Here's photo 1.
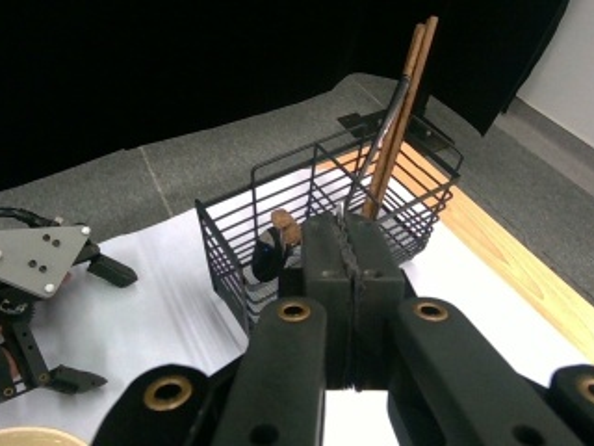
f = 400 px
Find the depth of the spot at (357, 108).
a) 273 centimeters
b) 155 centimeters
b
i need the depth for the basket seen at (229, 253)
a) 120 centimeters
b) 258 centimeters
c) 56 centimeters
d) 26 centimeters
d
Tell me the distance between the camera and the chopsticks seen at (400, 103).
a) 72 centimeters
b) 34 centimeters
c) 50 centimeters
b
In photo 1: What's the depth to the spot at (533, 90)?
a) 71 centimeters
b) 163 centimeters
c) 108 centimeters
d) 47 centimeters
b
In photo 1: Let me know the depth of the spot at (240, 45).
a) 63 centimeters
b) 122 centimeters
b
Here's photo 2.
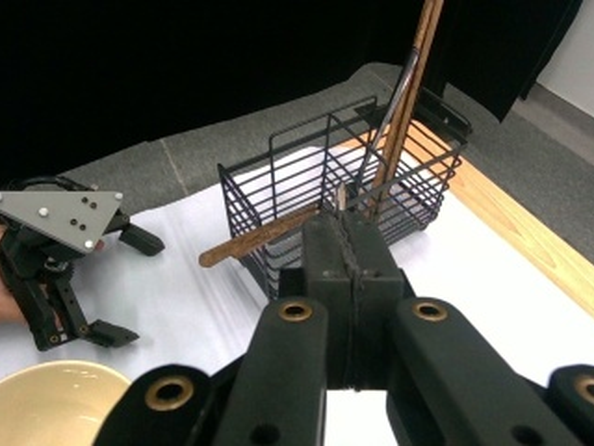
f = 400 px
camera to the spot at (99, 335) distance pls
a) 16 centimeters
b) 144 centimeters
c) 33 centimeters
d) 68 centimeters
c
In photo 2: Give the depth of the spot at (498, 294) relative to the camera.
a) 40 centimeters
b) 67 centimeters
a
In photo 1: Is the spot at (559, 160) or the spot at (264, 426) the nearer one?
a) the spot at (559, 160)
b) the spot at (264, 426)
b
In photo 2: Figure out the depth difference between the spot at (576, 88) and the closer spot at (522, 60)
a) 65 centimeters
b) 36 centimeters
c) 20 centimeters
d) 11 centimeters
b
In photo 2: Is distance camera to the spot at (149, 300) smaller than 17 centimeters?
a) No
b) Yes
a
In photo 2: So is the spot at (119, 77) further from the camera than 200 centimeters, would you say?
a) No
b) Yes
a
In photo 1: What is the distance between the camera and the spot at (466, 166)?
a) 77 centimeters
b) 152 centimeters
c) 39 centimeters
b
